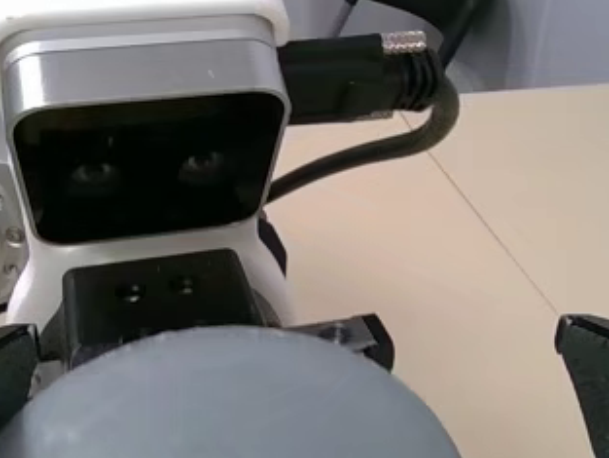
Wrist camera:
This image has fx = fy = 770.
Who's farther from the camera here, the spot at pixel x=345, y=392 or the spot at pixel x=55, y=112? The spot at pixel x=55, y=112
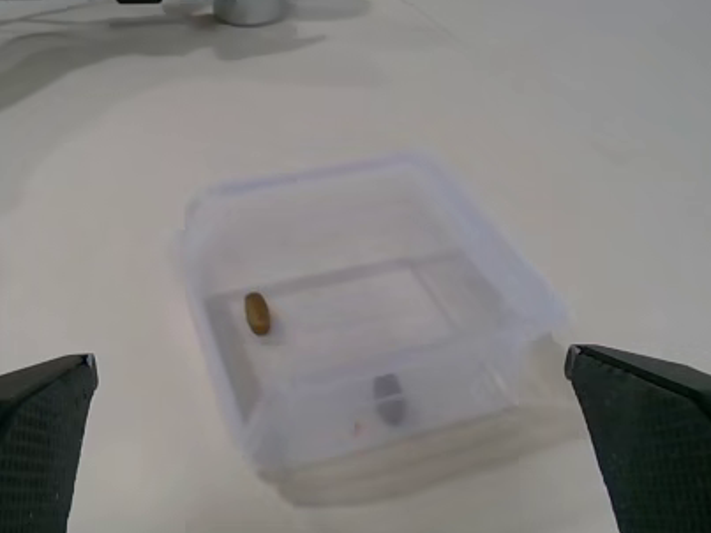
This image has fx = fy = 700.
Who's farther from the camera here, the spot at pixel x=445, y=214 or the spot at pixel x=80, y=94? The spot at pixel x=80, y=94
